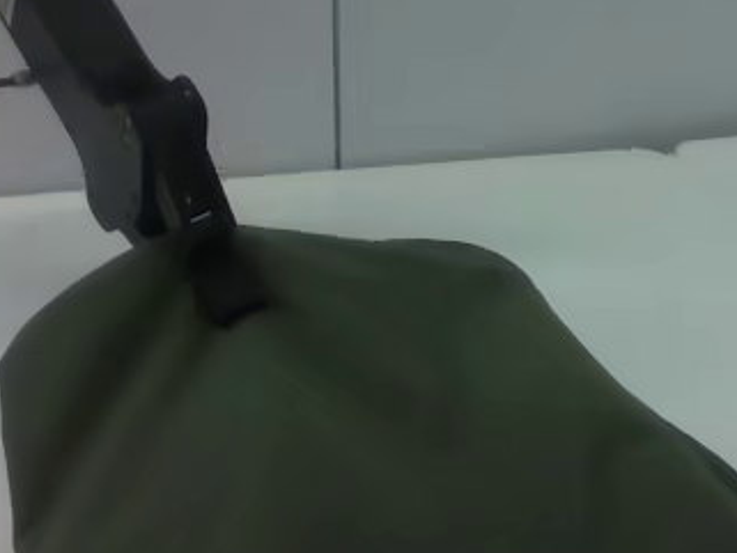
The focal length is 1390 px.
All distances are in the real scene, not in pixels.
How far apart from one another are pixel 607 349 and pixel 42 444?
240 millimetres

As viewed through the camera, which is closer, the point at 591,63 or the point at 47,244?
the point at 47,244

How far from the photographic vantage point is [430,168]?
83.6 centimetres

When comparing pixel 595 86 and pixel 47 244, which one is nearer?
pixel 47 244

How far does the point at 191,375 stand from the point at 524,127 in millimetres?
445

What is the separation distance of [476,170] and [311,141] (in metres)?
0.10

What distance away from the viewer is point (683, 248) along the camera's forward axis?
69.7cm

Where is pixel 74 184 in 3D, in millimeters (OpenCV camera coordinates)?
(-162, -51, 795)

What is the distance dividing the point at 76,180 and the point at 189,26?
0.348ft

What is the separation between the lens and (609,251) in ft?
2.28

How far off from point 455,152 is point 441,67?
0.179 ft

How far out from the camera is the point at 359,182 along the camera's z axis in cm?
80.5

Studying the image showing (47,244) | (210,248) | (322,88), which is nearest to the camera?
(210,248)

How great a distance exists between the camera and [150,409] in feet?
1.51

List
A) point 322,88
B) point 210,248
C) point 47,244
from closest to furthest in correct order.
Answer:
point 210,248, point 47,244, point 322,88

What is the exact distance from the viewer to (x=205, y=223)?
501mm

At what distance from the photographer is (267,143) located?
2.697ft

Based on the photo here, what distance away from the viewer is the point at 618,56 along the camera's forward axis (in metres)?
0.87

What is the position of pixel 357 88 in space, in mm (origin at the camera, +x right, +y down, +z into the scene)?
(-7, -112, 826)

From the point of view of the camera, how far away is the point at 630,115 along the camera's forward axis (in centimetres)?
88.6

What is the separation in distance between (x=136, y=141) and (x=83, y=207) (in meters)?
0.29

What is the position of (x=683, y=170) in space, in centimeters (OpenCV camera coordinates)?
(19.0, -6.4, 82.6)
